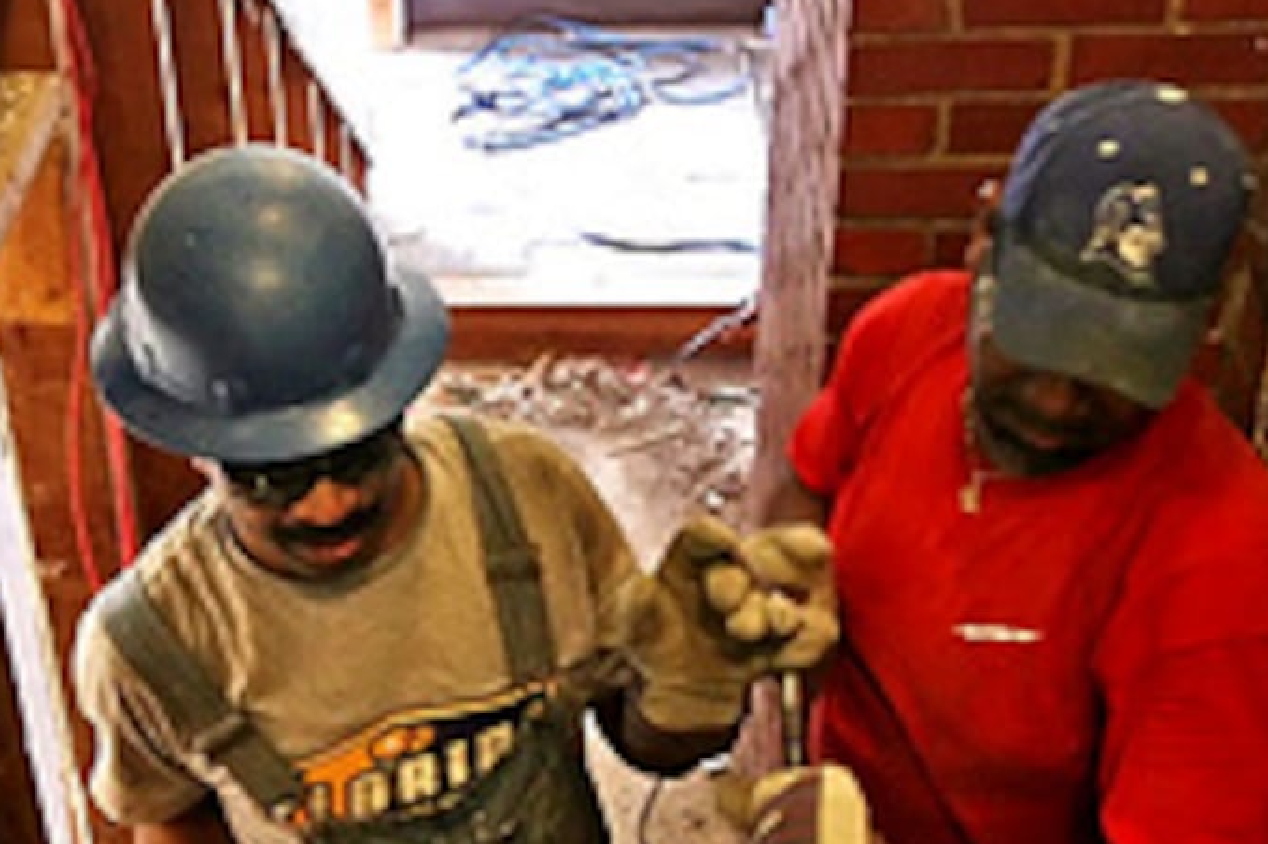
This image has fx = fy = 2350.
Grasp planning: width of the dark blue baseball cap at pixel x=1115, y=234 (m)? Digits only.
0.18
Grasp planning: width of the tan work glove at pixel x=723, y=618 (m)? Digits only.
0.14
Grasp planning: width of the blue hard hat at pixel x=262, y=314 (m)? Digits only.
0.24
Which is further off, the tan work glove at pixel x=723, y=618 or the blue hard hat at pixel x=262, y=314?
tan work glove
